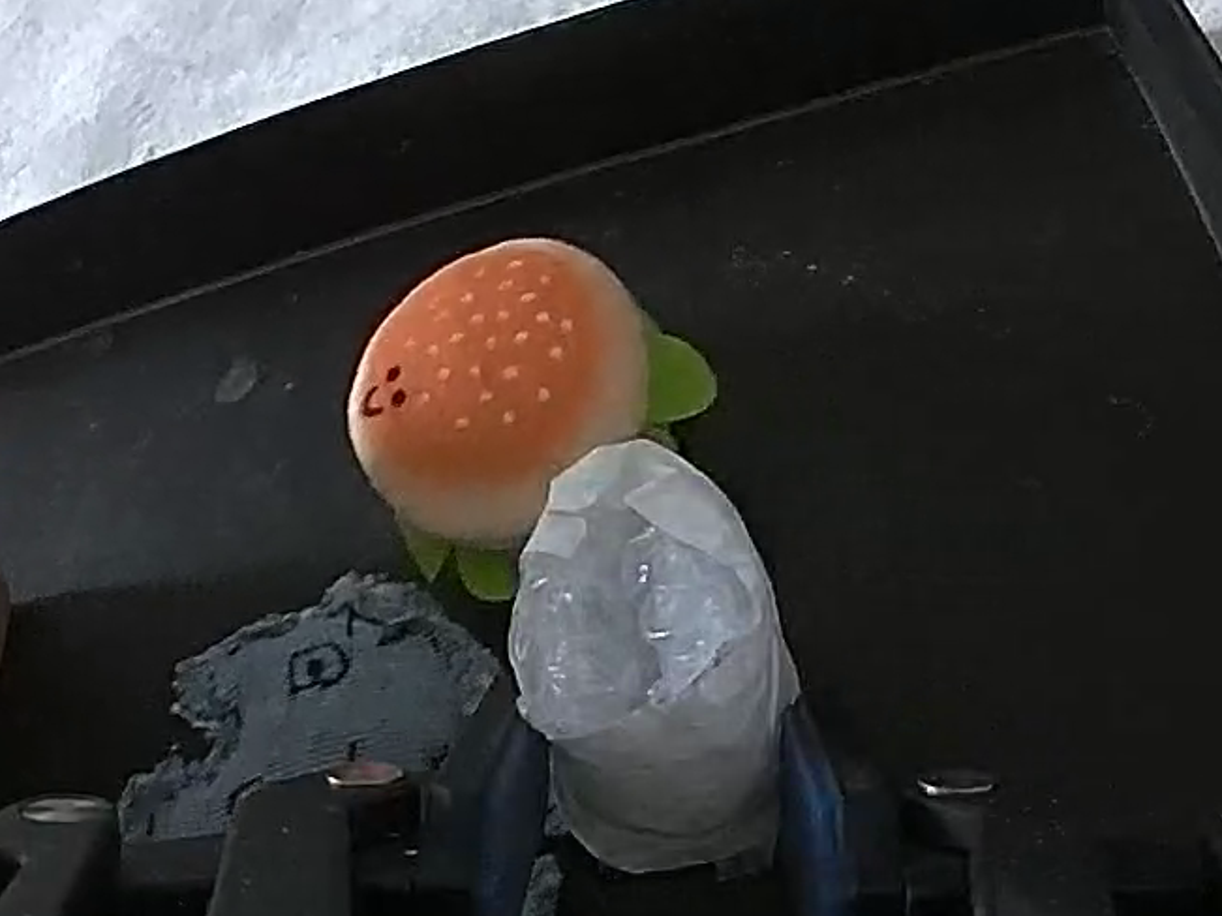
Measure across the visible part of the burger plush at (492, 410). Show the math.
True span ≈ 4.6 cm
Edges: (388, 509), (624, 286)
Span in pixels = √((624 - 388)² + (509 - 286)²) = 325 px
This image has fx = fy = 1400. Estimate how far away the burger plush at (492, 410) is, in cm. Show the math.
Depth = focal length × true span / span in pixels = 1400 × 4.6 / 325 = 19.8 cm
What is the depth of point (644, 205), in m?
0.249
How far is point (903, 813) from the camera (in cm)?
9.6
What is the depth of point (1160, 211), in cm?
21.3
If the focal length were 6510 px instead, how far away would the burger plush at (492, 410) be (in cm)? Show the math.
Depth = focal length × true span / span in pixels = 6510 × 4.6 / 325 = 92.1 cm
